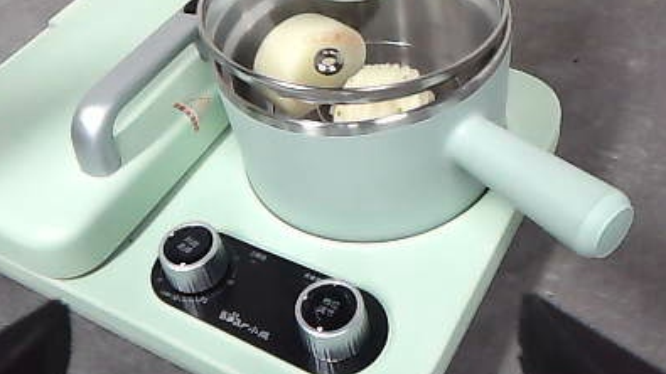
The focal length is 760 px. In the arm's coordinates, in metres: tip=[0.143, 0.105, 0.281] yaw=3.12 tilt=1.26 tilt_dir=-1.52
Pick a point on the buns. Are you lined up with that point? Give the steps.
Buns: at (331, 68)
Where the gripper would land if it went straight down: below the image
Gap right in the image ≈ -0.009 m
Gap up in the image ≈ 0.265 m
Image right, in the arm's axes = (cos(yaw), sin(yaw)) = (cos(3.12), sin(3.12)) = (-1.000, 0.022)
Image up, in the arm's axes = (-sin(yaw), cos(yaw)) = (-0.022, -1.000)
Move = gap right * image right + gap up * image up = -0.009 * (-1.000, 0.022) + 0.265 * (-0.022, -1.000) = (0.003, -0.265) m
Goal = tip + move = (0.143, 0.105) + (0.003, -0.265) = (0.146, -0.160) m
Length of the move = sqrt(0.003^2 + (-0.265)^2) = 0.265 m
Lined up (within 0.02 m)? 0.265 >= 0.02, so no
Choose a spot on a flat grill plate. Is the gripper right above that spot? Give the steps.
Flat grill plate: at (29, 145)
Where the gripper would land if it went straight down: below the image
Gap right in the image ≈ -0.195 m
Gap up in the image ≈ 0.269 m
Image right, in the arm's axes = (cos(yaw), sin(yaw)) = (cos(3.12), sin(3.12)) = (-1.000, 0.022)
Image up, in the arm's axes = (-sin(yaw), cos(yaw)) = (-0.022, -1.000)
Move = gap right * image right + gap up * image up = -0.195 * (-1.000, 0.022) + 0.269 * (-0.022, -1.000) = (0.189, -0.273) m
Goal = tip + move = (0.143, 0.105) + (0.189, -0.273) = (0.332, -0.168) m
Length of the move = sqrt(0.189^2 + (-0.273)^2) = 0.332 m
Lined up (within 0.02 m)? 0.332 >= 0.02, so no
